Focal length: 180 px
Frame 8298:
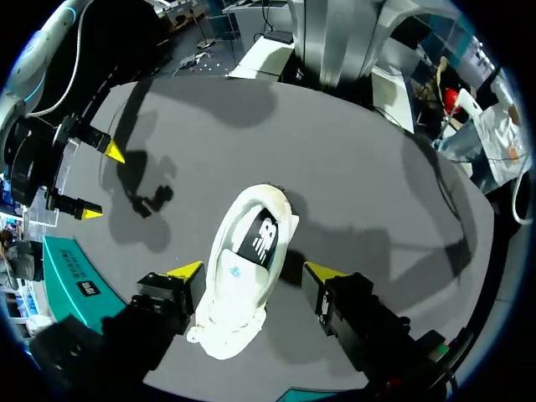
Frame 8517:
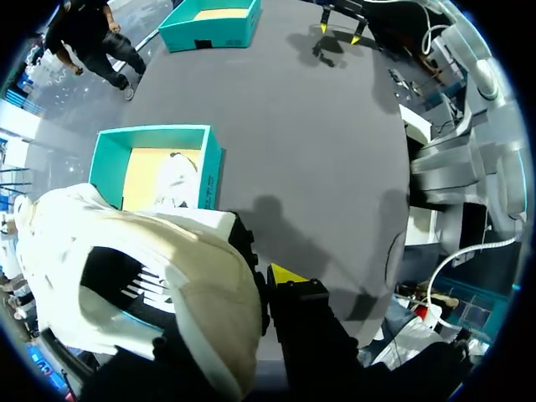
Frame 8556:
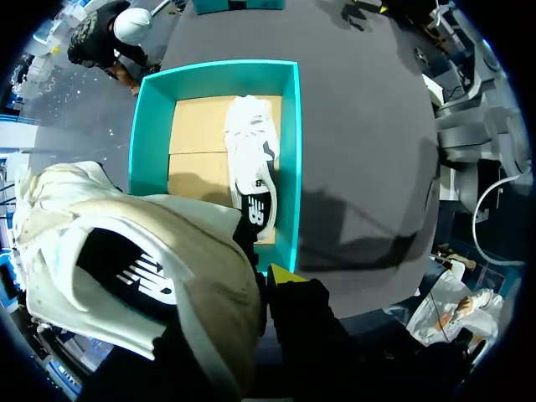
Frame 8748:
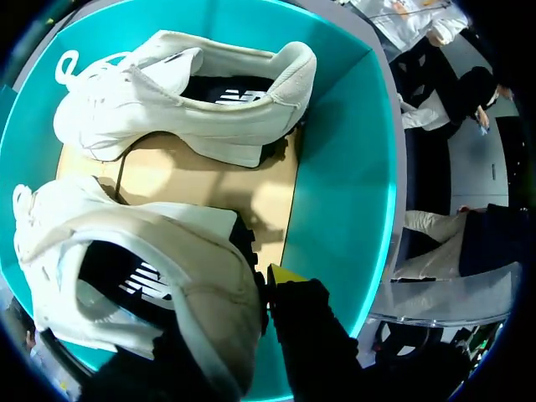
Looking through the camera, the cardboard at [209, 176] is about 18.8 centimeters away.
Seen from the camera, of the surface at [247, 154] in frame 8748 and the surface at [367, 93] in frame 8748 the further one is the surface at [247, 154] in frame 8748.
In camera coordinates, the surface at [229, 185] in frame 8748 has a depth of 19.4 centimeters.
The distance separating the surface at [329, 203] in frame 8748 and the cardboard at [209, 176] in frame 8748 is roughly 12.6 centimeters.
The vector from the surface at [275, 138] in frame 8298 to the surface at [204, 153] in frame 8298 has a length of 13.4 centimeters.
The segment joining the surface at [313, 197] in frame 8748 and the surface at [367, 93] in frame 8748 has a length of 11.0 centimeters.
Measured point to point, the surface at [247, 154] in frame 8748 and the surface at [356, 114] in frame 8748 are 10.8 centimeters apart.
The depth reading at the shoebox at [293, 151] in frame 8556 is 27.6 centimeters.
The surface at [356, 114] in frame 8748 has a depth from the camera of 11.8 centimeters.
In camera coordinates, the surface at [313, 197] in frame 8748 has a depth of 16.9 centimeters.
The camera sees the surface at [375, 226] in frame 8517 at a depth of 44.0 centimeters.
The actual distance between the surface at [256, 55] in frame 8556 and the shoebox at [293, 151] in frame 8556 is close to 33.1 centimeters.
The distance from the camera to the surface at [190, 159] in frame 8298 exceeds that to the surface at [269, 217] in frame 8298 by 7.9 centimeters.
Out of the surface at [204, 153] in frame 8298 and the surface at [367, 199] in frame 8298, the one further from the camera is the surface at [204, 153] in frame 8298.
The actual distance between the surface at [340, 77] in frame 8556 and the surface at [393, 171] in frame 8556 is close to 30.1 centimeters.
